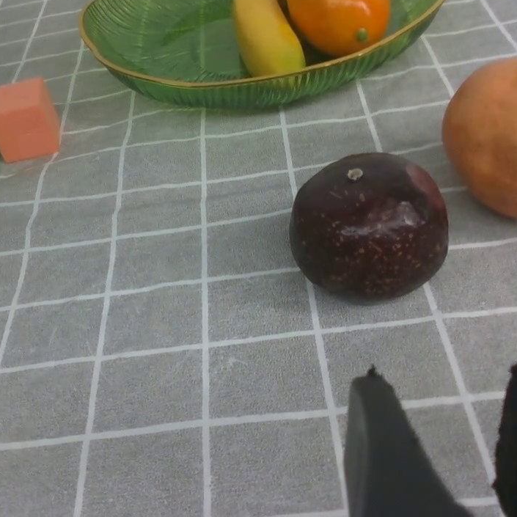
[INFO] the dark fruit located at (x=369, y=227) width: 6.2 cm
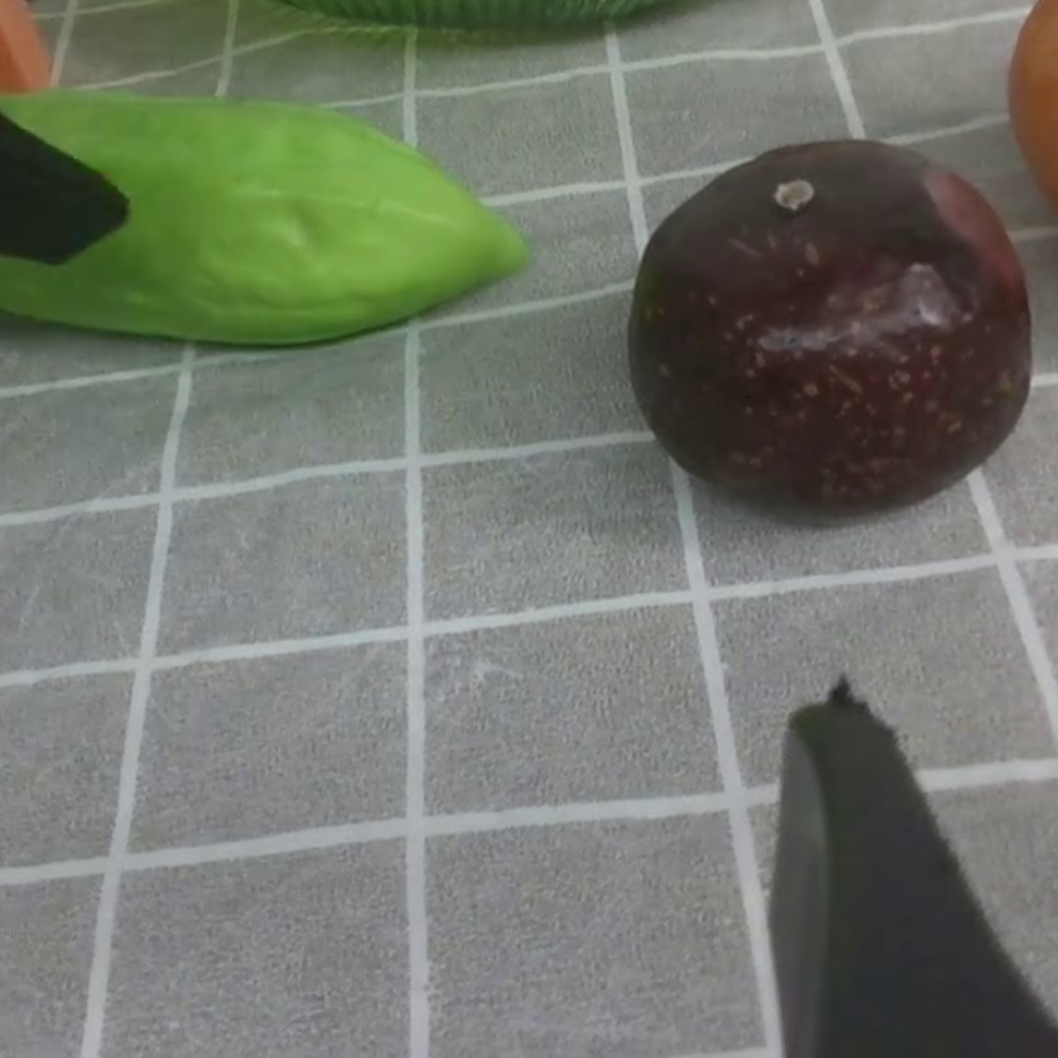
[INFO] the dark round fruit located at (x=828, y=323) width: 6.2 cm
